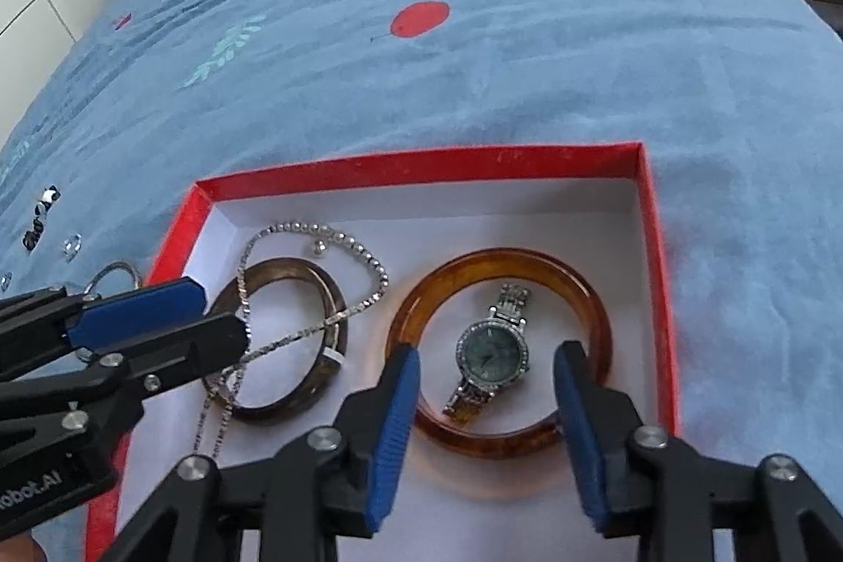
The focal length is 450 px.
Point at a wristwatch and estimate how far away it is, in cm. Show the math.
Position in the image: (490, 349)
Edge pixels: (457, 347), (528, 363)
Size in the image = √((528 - 457)² + (363 - 347)²) = 73 px
Physical size ≈ 2.4 cm
Distance = focal length × physical size / size in the image = 450 × 2.4 / 73 = 14.8 cm
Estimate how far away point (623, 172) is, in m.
0.151
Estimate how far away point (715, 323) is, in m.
0.138
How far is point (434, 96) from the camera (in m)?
0.232
